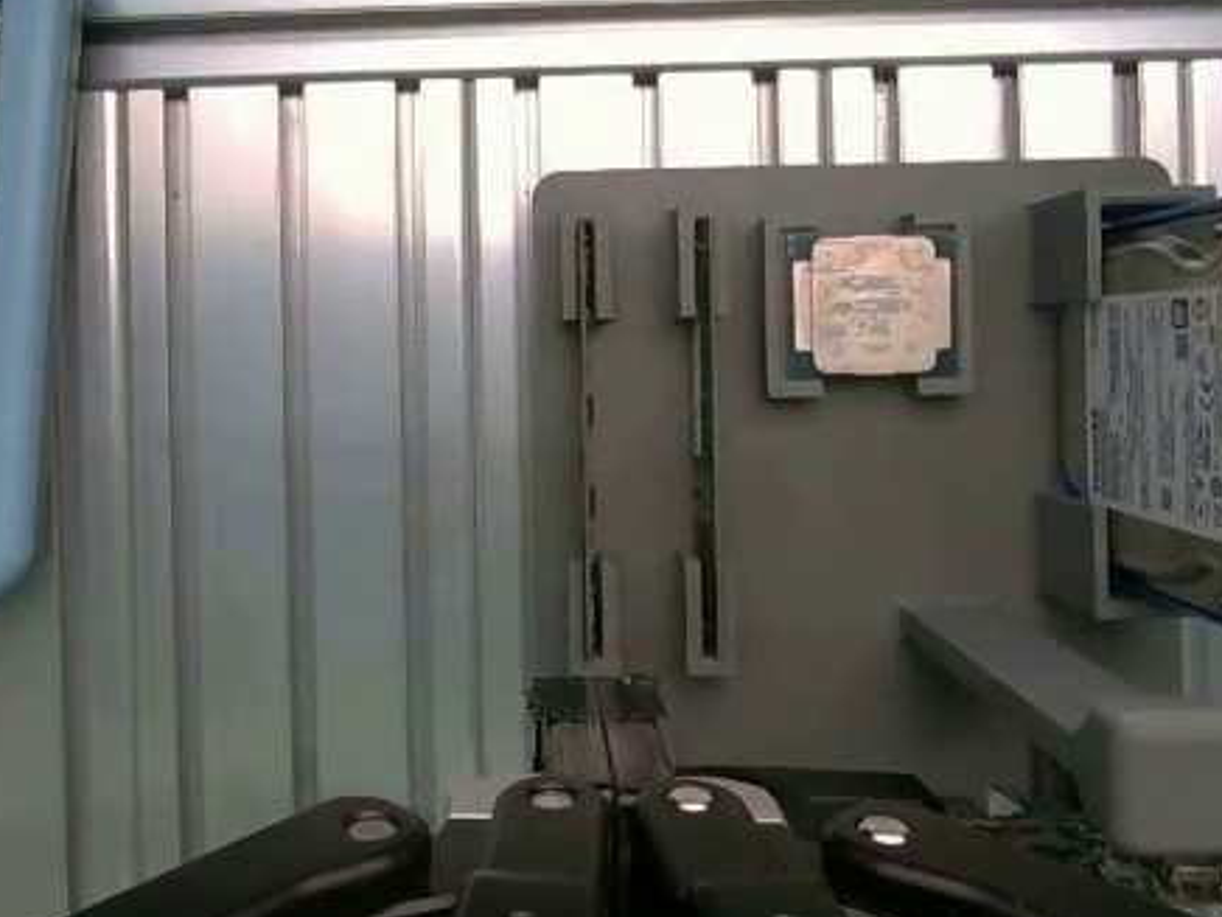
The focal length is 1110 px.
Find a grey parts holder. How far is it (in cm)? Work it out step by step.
Position in the image: (864, 500)
Opposite edges: (532, 466), (1053, 476)
Apparent size = √((1053 - 532)² + (476 - 466)²) = 521 px
True size ≈ 16.9 cm
Distance from the camera = focal length × true size / apparent size = 1110 × 16.9 / 521 = 36.0 cm
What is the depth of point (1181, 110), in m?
0.36
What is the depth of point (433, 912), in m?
0.10
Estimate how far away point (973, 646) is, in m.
0.31
